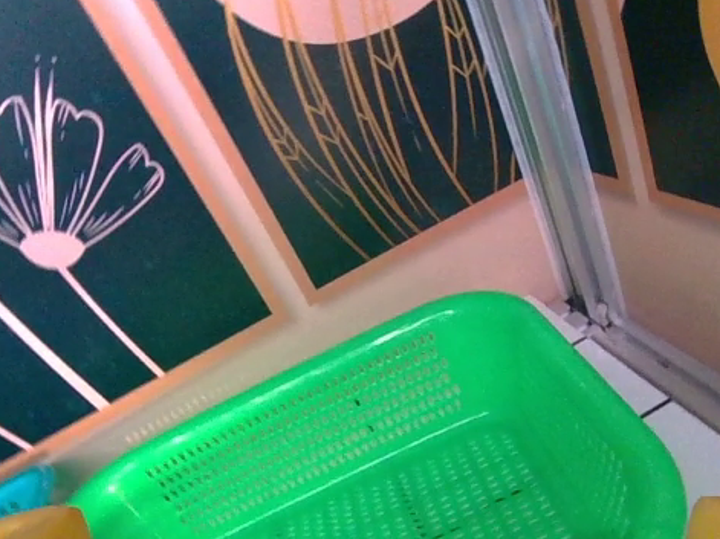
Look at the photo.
the spot at pixel (301, 480) distance from lens - 0.46 m
far object the spot at pixel (251, 361) vs the spot at pixel (297, 23) - the spot at pixel (251, 361)
camera depth of the spot at pixel (497, 58) - 0.49 m
camera range to the spot at pixel (363, 296) - 0.54 m
sensor-to-spot at pixel (129, 103) distance - 0.44 m
viewer distance to the spot at pixel (251, 535) - 0.45 m
